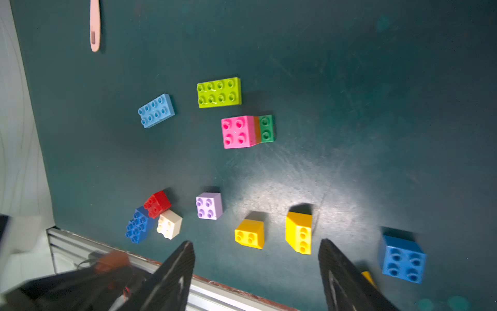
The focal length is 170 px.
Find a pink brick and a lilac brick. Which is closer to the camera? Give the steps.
Pink brick: at (240, 127), depth ≈ 18.6 cm
Lilac brick: at (209, 205), depth ≈ 25.3 cm
Depths: 18.6 < 25.3
Answer: pink brick
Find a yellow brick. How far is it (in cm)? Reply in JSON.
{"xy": [249, 232], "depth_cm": 22.9}
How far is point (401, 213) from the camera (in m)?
0.189
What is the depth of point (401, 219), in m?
0.190
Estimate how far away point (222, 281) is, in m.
0.293
